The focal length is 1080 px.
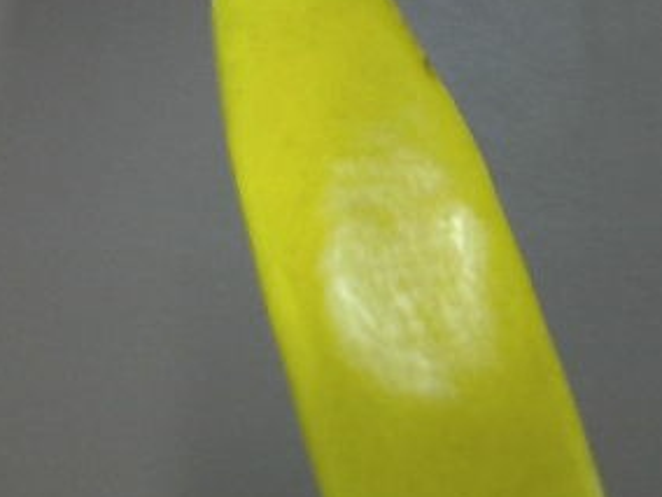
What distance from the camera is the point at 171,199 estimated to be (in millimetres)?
492

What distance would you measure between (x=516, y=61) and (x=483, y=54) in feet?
0.052

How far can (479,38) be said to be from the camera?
0.502 metres

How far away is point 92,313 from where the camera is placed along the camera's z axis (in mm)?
478

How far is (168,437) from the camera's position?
1.496 feet

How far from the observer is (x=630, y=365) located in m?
0.443

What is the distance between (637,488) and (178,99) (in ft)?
0.880

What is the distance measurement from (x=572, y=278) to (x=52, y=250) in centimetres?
22.9

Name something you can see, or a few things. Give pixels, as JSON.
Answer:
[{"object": "held banana", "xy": [416, 351]}]

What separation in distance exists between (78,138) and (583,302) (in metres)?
0.242

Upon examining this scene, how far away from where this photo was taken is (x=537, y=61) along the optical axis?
1.621 feet

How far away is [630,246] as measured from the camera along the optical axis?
46.0 centimetres

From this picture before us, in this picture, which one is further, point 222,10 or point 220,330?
point 220,330

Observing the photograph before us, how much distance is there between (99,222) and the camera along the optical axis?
19.36 inches

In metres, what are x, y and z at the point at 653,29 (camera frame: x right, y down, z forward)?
(0.152, -0.104, 0.494)

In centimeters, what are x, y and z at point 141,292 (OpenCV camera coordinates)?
(-8.2, 1.9, 47.9)
